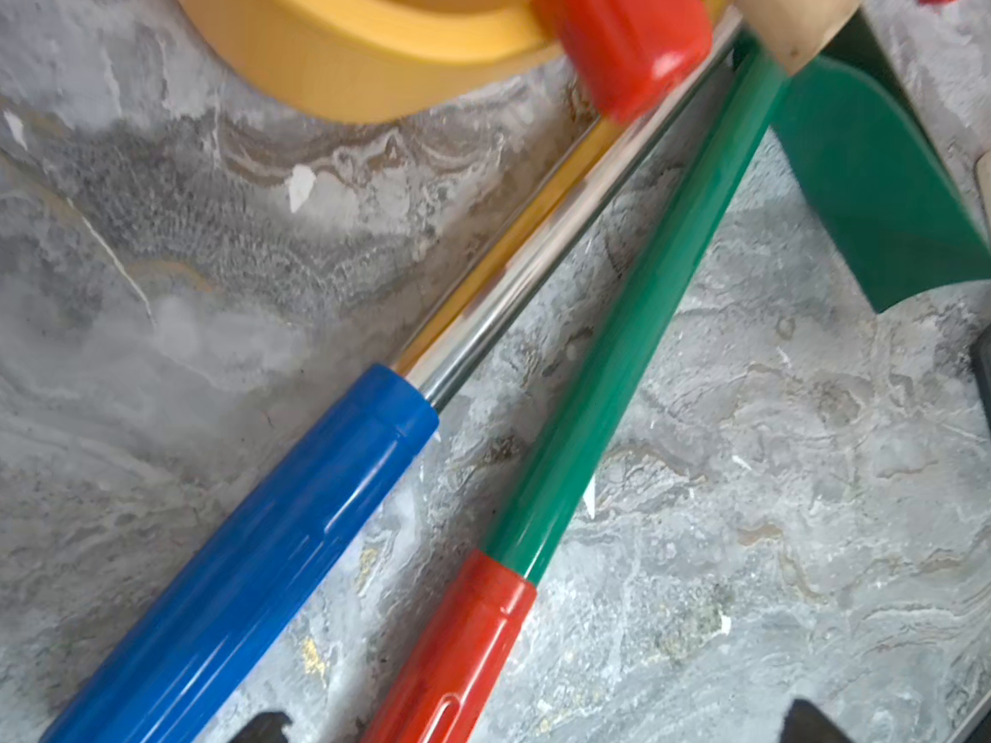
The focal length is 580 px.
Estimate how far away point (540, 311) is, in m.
0.20
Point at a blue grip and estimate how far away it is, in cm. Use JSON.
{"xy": [179, 662], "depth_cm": 12.7}
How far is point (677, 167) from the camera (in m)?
0.24
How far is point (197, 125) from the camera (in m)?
0.15
